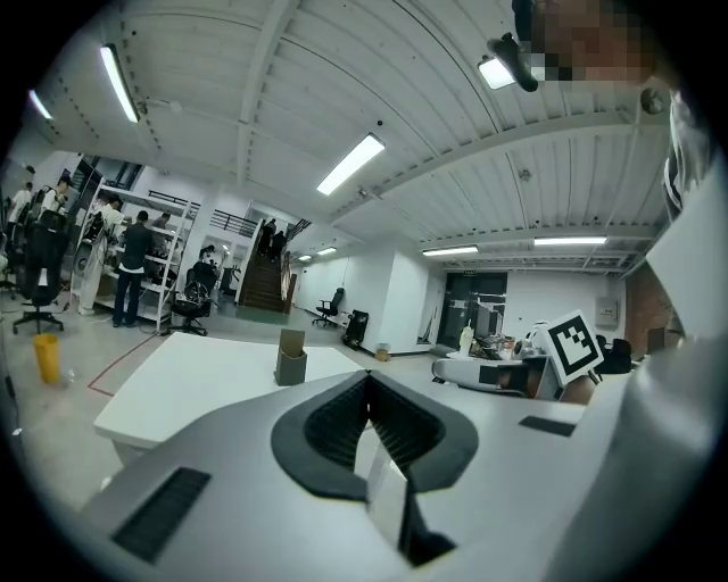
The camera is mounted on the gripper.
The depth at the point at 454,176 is 5.8 ft.
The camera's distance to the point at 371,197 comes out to 8.1 ft.
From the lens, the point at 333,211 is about 10.9 ft away.
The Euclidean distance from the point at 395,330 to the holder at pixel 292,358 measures 10.9 ft.
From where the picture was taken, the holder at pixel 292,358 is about 1.5 ft away.
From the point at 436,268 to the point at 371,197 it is 9.8 ft.
